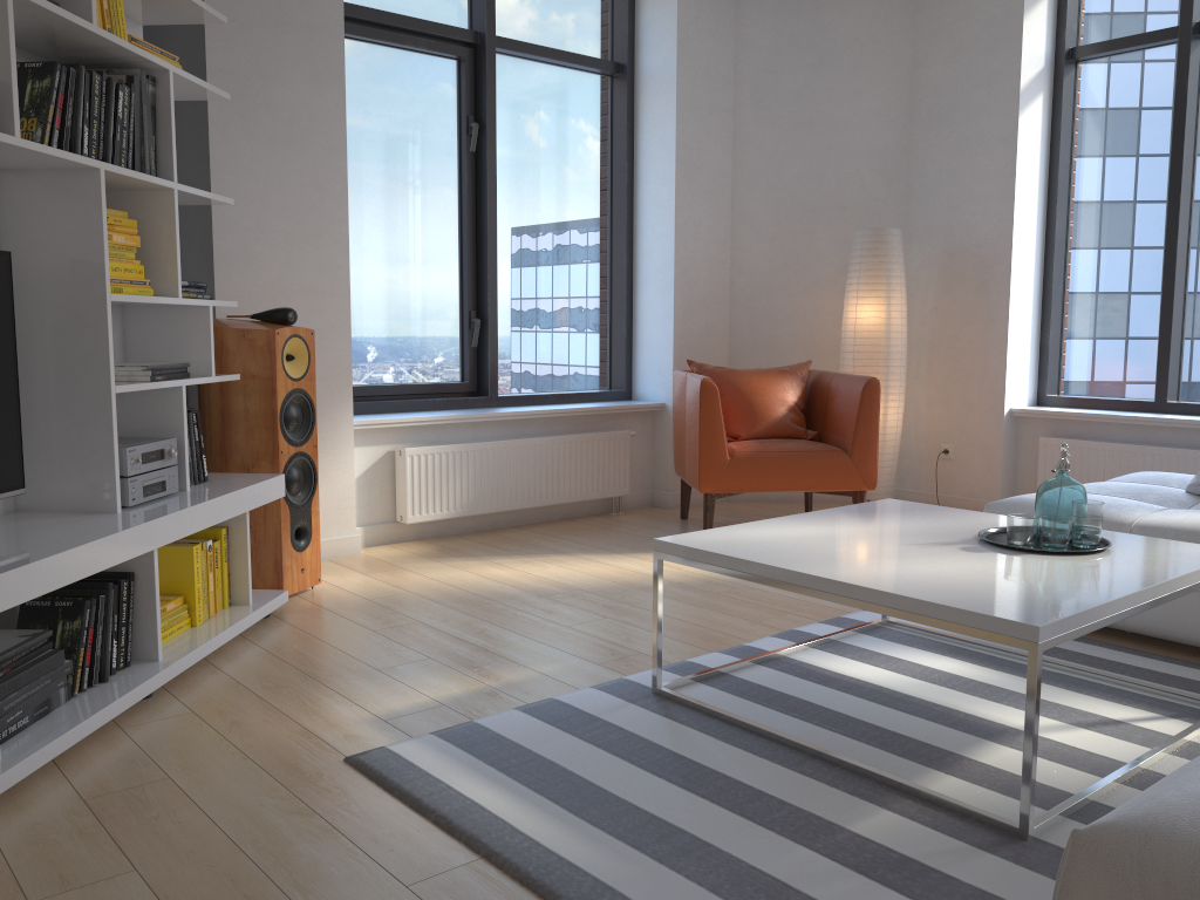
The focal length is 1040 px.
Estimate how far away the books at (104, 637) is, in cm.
276.2
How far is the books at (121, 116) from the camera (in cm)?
309.5
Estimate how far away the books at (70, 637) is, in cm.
270.0
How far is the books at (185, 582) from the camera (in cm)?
330.1
